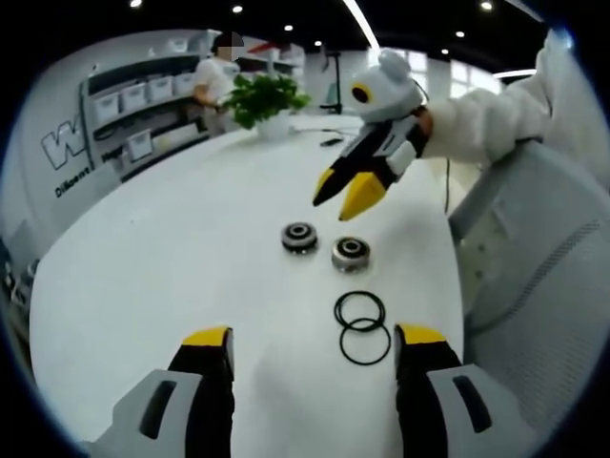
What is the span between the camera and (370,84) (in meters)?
0.16

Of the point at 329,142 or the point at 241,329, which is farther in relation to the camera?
the point at 329,142

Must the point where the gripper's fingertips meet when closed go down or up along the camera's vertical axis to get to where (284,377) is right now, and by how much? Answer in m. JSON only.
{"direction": "down", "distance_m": 0.052}

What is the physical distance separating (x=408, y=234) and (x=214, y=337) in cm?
25.7

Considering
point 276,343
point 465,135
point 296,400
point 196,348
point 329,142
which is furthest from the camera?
point 329,142

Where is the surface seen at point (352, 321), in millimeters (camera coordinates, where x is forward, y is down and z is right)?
(166, 77, 37)

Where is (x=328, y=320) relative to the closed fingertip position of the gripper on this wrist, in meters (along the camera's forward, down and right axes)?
(0.053, 0.018, 0.012)

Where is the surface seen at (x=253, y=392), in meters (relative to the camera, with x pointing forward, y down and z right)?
(0.116, 0.122, -0.044)

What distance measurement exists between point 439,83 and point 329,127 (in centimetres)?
444.6

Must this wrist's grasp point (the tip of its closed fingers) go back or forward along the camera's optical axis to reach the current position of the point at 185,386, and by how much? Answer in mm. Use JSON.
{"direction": "back", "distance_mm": 69}

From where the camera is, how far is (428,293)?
18.0cm

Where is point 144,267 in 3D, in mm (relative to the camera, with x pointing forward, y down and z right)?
(220, 49, -244)

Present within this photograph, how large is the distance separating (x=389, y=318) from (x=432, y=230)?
16.6 centimetres

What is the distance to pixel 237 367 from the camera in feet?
0.43

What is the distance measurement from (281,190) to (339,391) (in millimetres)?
336

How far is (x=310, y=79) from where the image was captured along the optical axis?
12.798 feet

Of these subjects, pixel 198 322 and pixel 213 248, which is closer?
pixel 198 322

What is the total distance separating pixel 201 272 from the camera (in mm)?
217

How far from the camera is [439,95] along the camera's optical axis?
120.98 inches

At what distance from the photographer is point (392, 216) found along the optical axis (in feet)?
0.96

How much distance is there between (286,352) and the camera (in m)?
0.14

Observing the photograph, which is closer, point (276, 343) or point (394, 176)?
point (276, 343)

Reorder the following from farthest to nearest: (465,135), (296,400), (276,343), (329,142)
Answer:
(329,142) > (465,135) > (276,343) > (296,400)

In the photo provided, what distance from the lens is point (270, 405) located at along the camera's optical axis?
0.11 meters

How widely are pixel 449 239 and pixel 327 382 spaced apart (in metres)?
0.24

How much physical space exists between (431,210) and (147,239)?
19.70 inches

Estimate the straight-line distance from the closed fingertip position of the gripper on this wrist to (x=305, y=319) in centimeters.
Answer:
5.9
